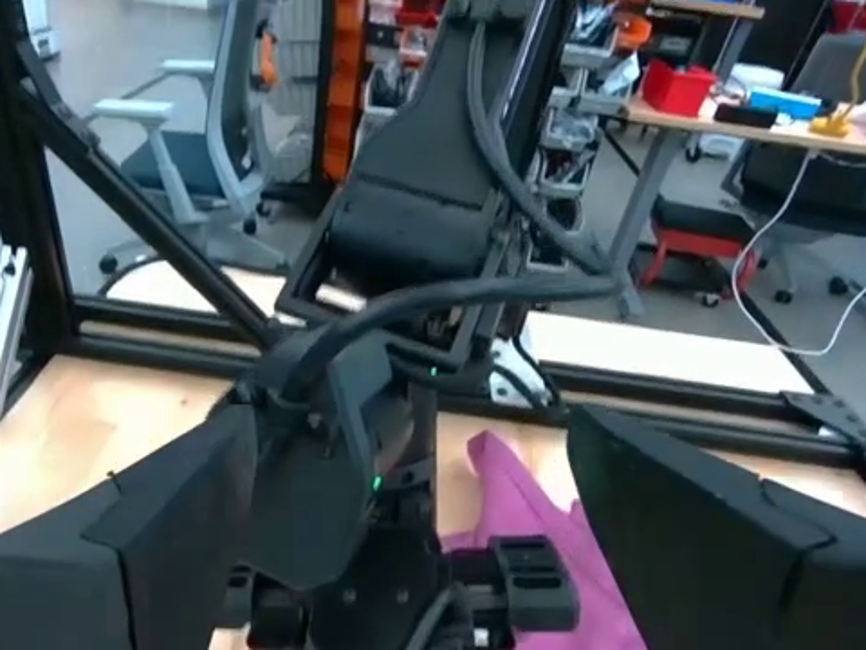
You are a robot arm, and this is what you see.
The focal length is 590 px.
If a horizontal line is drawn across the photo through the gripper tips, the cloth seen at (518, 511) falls below it.
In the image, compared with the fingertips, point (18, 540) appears lower.
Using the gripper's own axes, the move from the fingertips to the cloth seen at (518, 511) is 98 mm right, 199 mm down and 233 mm forward.
